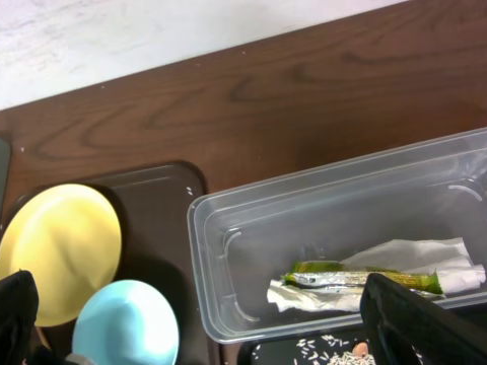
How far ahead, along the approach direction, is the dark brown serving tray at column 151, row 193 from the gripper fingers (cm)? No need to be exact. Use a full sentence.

Depth-wise, along the approach, the dark brown serving tray at column 151, row 193 lies in front of the fingers by 33 cm.

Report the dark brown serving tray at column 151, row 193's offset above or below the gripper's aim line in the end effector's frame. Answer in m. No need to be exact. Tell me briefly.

You'd move 0.13 m down.

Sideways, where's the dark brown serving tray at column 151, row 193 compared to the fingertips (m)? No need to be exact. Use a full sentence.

The side offset from the fingertips to the dark brown serving tray at column 151, row 193 works out to 0.06 m left.

